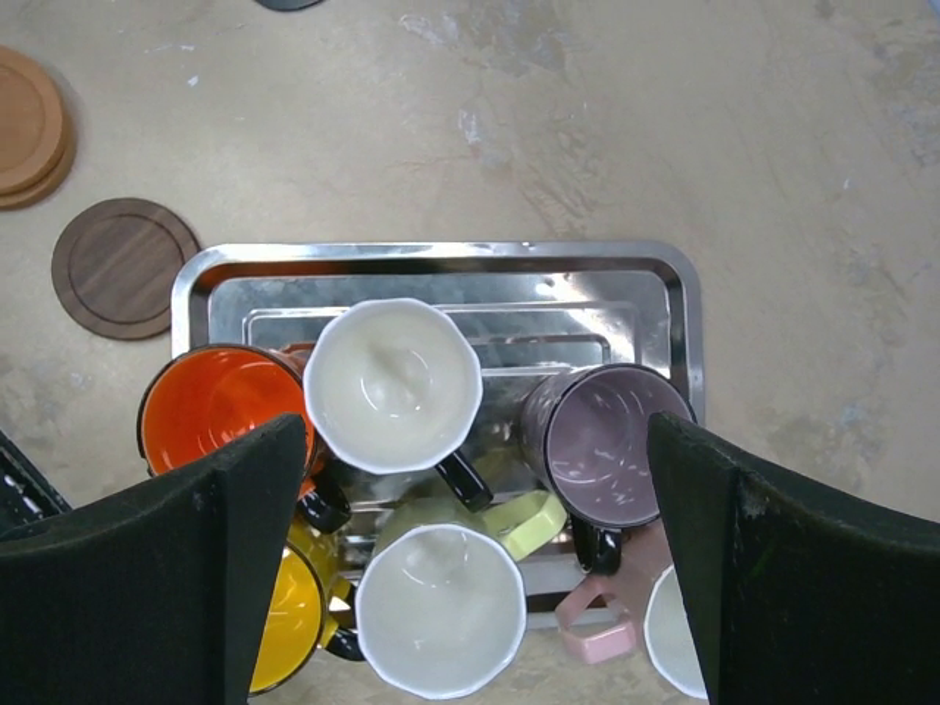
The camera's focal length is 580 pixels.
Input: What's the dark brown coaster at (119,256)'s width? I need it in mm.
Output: 74
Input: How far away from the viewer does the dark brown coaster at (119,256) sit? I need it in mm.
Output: 361
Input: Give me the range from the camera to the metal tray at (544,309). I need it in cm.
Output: 39.9
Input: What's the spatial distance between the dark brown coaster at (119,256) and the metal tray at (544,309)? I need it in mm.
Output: 276
